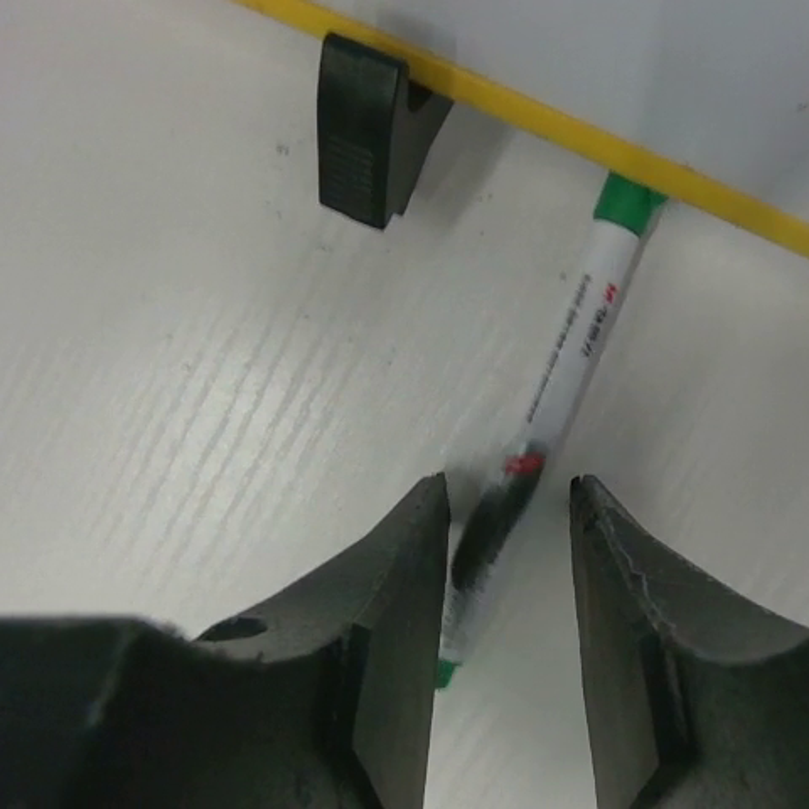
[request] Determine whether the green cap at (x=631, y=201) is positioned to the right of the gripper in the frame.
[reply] yes
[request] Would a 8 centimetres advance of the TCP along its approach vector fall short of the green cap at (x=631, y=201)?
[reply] no
